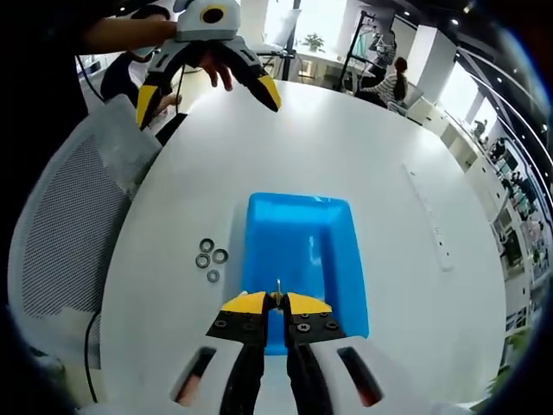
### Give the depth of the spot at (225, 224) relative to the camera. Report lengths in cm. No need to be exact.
24 cm

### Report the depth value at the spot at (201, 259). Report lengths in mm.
206 mm

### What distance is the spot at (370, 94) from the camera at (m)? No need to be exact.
1.65 m

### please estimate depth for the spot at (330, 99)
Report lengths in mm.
556 mm

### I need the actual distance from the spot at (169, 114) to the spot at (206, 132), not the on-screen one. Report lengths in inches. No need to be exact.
24 in

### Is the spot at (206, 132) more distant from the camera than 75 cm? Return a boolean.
false

